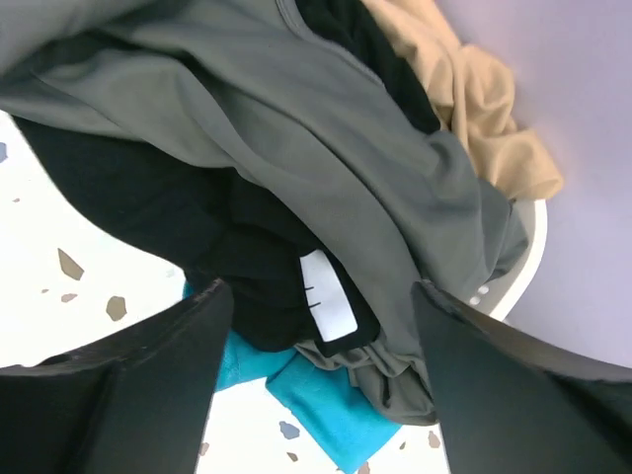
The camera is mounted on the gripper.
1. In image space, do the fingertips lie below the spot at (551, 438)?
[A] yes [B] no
B
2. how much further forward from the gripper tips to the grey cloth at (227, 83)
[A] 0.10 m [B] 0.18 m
A
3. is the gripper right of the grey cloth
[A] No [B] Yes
B
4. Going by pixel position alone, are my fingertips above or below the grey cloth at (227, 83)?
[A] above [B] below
B
